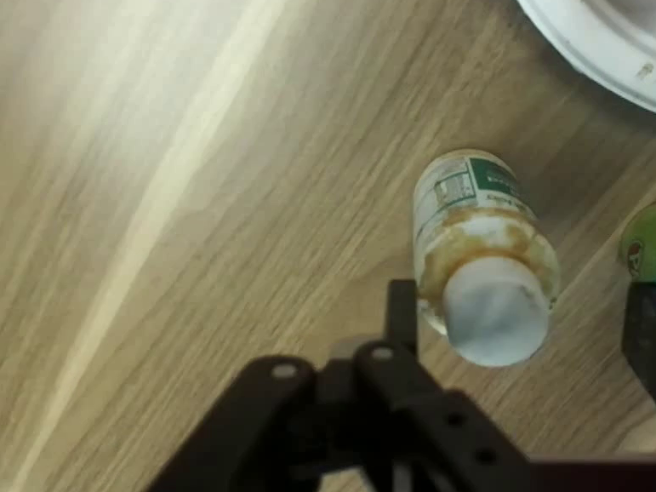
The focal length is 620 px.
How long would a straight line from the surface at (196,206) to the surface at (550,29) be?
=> Between the surface at (196,206) and the surface at (550,29), the distance is 14.7 cm.
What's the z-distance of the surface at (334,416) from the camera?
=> The distance between the lens and the surface at (334,416) is 11.5 cm.
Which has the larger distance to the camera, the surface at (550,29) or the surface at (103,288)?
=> Of the surface at (550,29) and the surface at (103,288), the one with the larger depth is the surface at (103,288).
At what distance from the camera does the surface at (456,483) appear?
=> The estimated depth of the surface at (456,483) from the camera is 8.2 cm.
